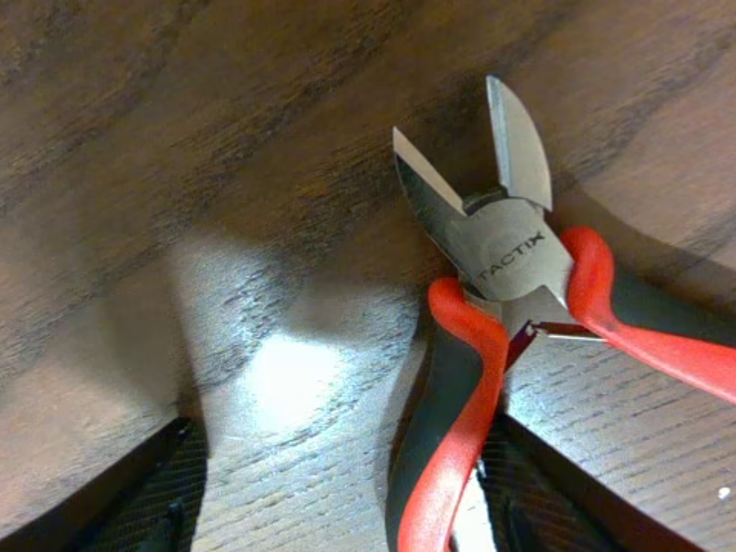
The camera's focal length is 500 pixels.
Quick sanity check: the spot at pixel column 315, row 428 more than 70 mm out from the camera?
yes
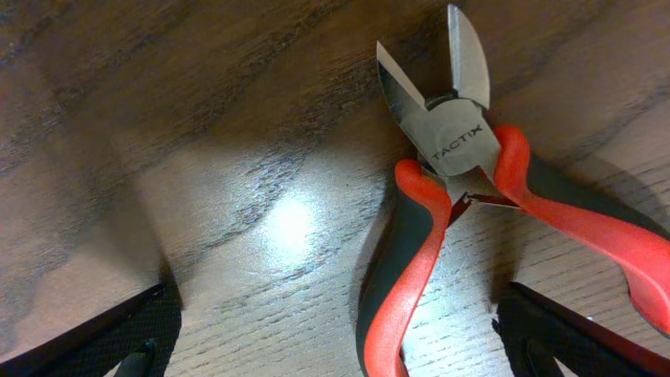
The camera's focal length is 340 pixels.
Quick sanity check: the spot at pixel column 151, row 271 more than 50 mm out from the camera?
yes
